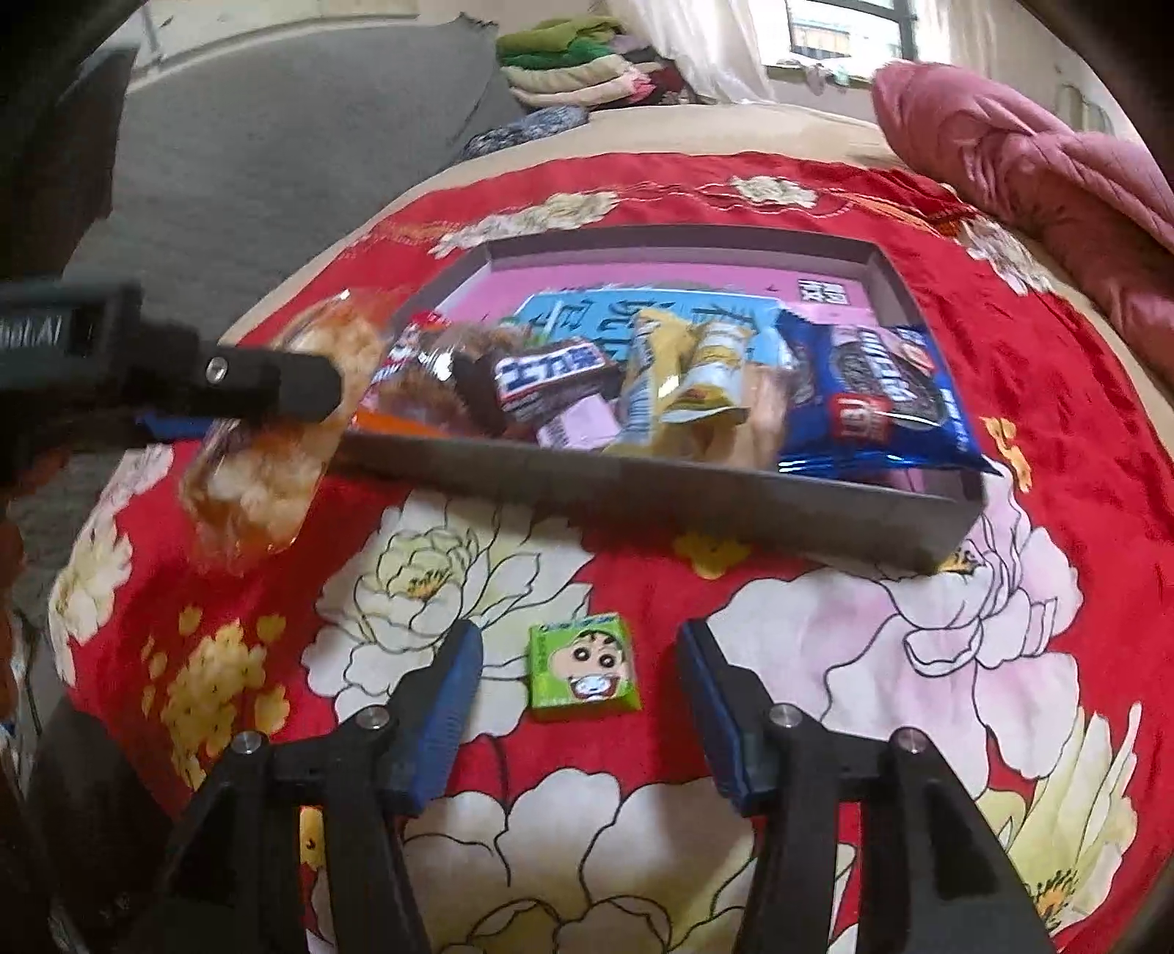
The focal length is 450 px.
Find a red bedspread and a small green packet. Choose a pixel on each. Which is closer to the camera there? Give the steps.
Red bedspread: at (572, 836), depth ≈ 9.7 cm
Small green packet: at (580, 660), depth ≈ 12.7 cm
Depths: 9.7 < 12.7
Answer: red bedspread
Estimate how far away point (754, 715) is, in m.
0.077
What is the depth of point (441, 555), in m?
0.170
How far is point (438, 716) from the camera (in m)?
0.083
